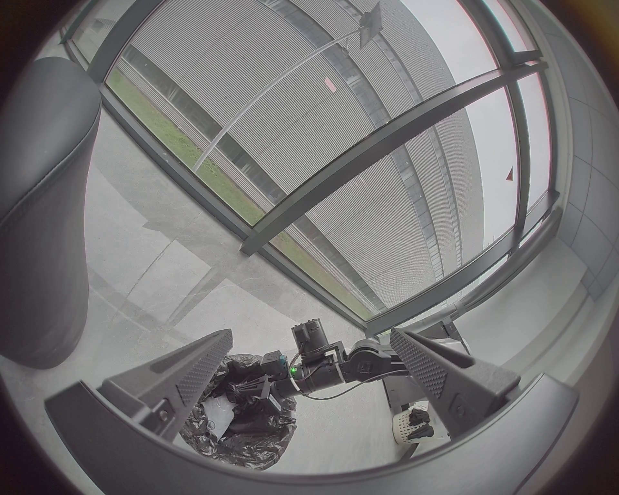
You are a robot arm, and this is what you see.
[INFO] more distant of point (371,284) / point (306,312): point (371,284)
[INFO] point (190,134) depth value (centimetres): 57.5
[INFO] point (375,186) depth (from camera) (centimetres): 77.7
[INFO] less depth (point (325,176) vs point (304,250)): point (325,176)
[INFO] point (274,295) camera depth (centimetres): 83.3
